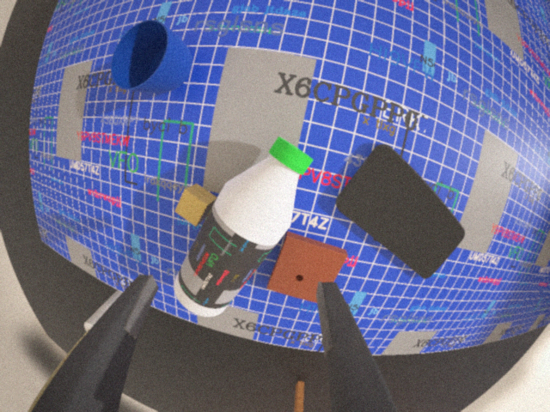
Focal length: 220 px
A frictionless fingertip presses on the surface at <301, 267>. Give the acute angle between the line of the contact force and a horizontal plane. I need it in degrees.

around 90 deg

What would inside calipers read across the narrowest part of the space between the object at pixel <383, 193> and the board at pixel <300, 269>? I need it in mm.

around 27 mm

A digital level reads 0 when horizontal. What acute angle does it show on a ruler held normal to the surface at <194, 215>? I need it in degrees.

around 89 deg

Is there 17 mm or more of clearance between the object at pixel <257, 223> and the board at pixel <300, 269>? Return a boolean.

false

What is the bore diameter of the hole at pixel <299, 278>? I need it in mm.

around 8 mm

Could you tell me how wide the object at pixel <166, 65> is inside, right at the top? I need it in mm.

around 59 mm

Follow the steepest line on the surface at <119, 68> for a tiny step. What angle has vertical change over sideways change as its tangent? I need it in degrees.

around 89 deg

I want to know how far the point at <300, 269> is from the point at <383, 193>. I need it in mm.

around 103 mm

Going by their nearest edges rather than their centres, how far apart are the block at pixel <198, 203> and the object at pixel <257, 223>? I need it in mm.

around 6 mm

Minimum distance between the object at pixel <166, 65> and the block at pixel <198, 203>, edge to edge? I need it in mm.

around 90 mm

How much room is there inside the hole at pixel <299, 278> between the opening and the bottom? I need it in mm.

around 9 mm

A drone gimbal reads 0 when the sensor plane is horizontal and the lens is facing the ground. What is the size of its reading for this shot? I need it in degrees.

around 18 deg

